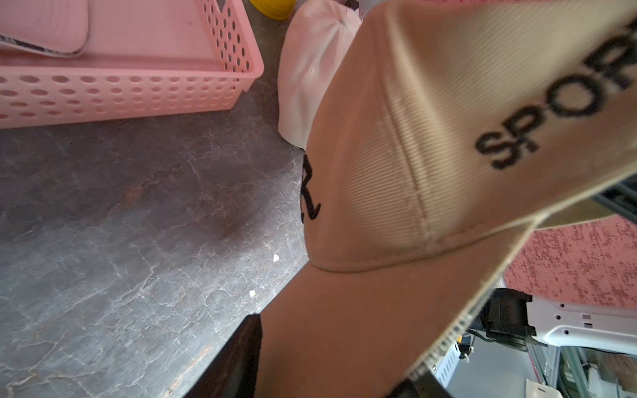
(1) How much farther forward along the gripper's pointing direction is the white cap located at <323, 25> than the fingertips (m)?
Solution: Approx. 0.281 metres.
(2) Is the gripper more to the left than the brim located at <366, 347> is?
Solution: Yep.
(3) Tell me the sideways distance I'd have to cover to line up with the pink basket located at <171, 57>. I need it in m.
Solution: Left by 0.175 metres.
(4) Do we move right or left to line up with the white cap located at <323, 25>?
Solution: Right.
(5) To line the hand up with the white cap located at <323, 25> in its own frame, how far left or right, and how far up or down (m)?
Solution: Right by 0.010 metres, then up by 0.142 metres.
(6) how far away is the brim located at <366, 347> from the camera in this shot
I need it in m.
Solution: Approx. 0.071 metres.
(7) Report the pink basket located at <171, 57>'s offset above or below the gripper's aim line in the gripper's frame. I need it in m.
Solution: Up by 0.108 metres.
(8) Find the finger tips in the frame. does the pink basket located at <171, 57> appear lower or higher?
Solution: Higher.
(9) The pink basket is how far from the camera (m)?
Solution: Approx. 0.270 metres.
